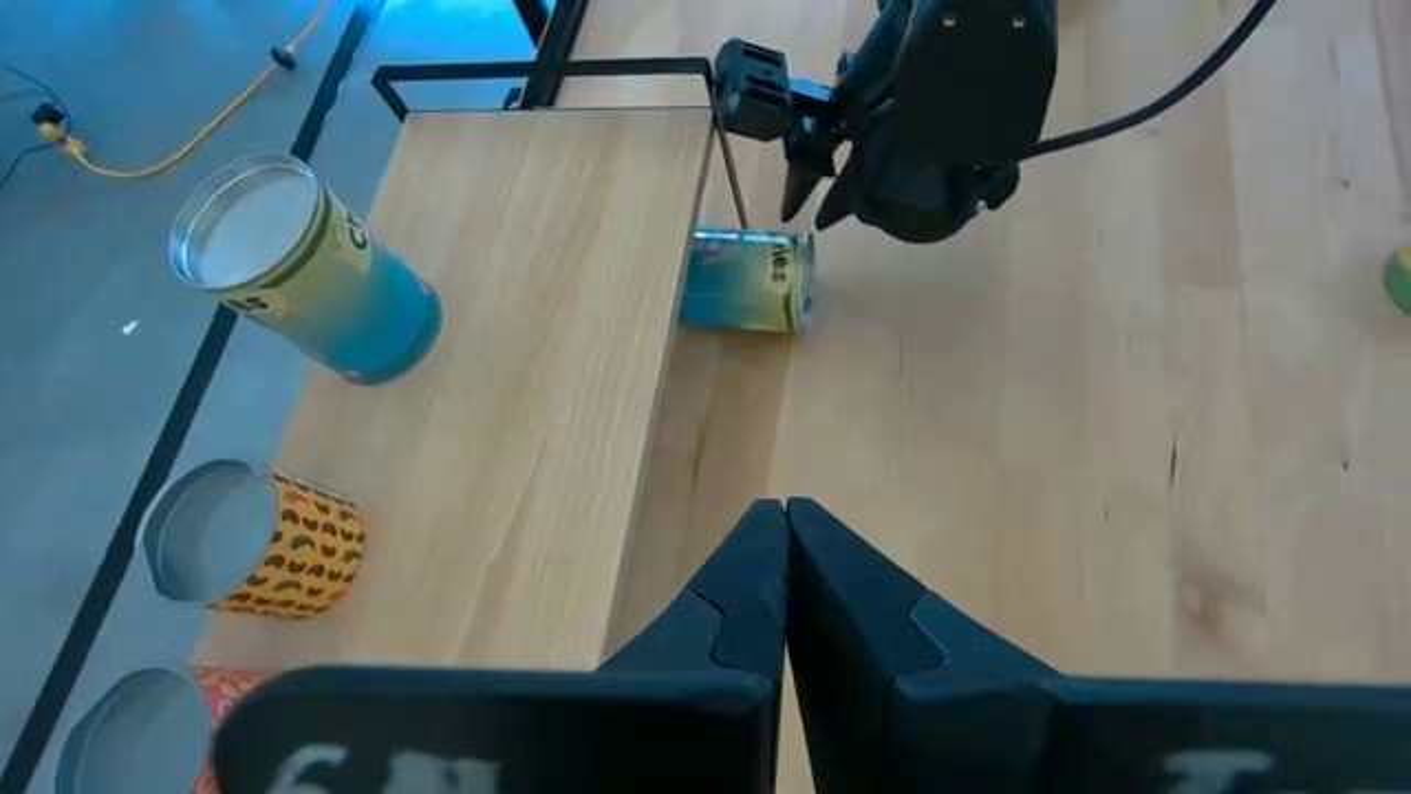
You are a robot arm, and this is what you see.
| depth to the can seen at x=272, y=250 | 28.7 centimeters |
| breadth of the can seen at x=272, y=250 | 6.0 centimeters |
